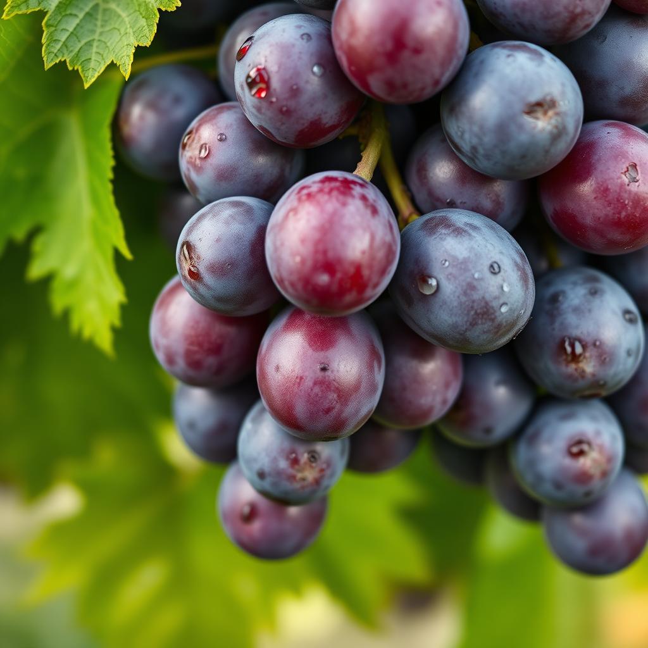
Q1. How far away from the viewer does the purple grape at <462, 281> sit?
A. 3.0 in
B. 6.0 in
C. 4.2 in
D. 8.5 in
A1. B. 6.0 in

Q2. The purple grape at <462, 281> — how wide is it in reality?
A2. 0.8 in

